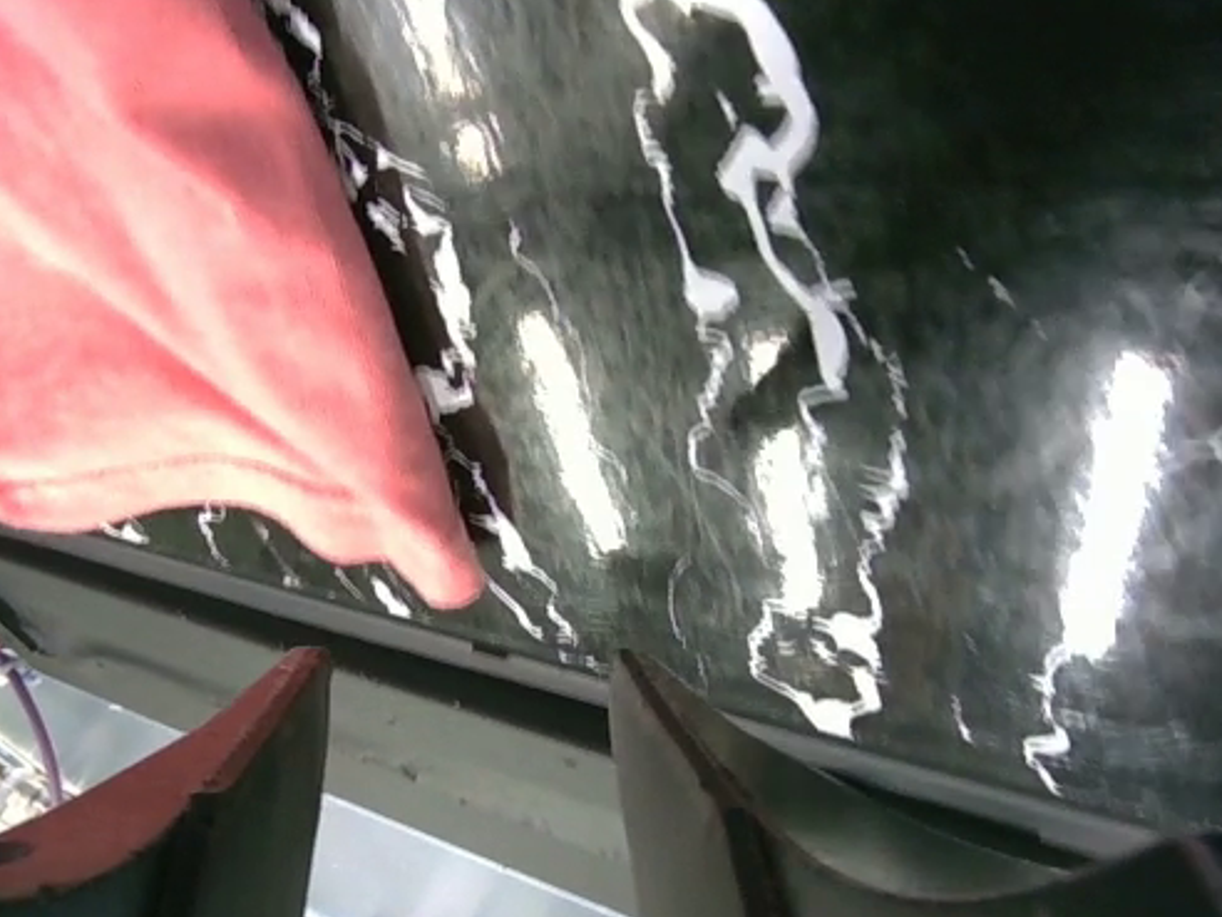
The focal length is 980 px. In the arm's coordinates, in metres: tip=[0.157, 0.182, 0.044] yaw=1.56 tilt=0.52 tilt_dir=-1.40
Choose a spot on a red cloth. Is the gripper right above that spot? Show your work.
Red cloth: at (8, 192)
Going straight down, the gripper lands at: (576, 494)
Error right in the picture ~ -0.090 m
Error up in the picture ~ 0.043 m
Picture right, in the arm's axes = (cos(yaw), sin(yaw)) = (cos(1.56), sin(1.56)) = (0.011, 1.000)
Picture up, in the arm's axes = (-sin(yaw), cos(yaw)) = (-1.000, 0.011)
Move = error right * picture right + error up * picture up = -0.090 * (0.011, 1.000) + 0.043 * (-1.000, 0.011) = (-0.044, -0.090) m
Goal = tip + move = (0.157, 0.182) + (-0.044, -0.090) = (0.113, 0.092) m
Length of the move = sqrt((-0.044)**2 + (-0.090)**2) = 0.100 m
Lined up (within 0.02 m)? 0.100 >= 0.02, so no
